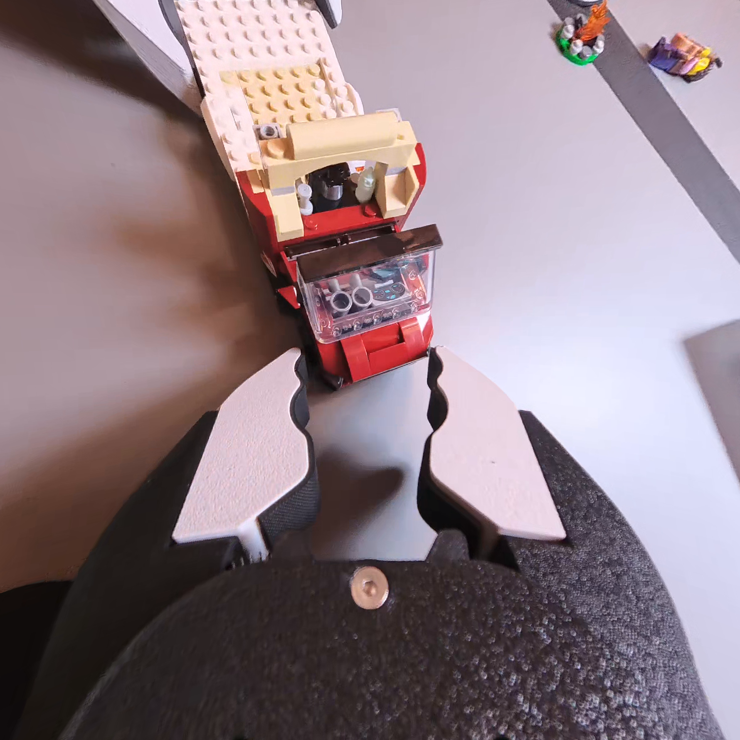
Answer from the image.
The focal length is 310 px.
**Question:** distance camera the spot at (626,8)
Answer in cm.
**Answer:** 23.3 centimeters

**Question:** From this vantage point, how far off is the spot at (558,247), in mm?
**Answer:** 190 millimeters

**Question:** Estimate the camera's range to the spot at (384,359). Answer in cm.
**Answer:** 12.8 centimeters

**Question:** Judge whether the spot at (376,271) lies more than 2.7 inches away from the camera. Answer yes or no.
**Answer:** yes

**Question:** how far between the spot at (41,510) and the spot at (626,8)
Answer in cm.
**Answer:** 47.1 centimeters

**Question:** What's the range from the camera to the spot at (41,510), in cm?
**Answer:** 12.1 centimeters

